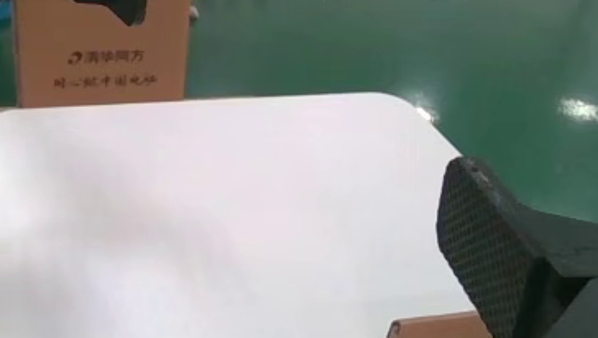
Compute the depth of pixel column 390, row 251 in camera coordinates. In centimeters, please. 76.4cm
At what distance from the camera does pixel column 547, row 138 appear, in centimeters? 249.5cm
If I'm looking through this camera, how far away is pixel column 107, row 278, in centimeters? 68.0cm
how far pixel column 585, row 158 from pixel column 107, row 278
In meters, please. 2.054m
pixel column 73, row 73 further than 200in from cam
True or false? False
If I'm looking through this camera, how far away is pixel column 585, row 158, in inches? 95.7in
